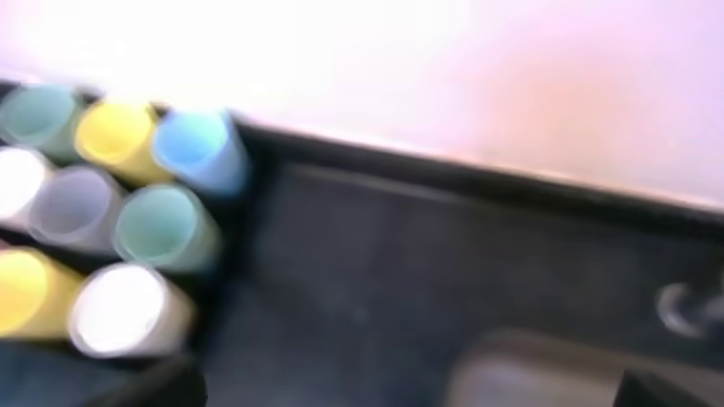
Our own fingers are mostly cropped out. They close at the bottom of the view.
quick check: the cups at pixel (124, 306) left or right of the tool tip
Left.
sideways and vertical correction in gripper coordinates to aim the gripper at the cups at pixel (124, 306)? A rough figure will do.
0.24 meters left and 0.14 meters down.
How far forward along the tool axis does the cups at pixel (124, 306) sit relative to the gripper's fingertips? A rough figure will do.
About 0.21 meters.
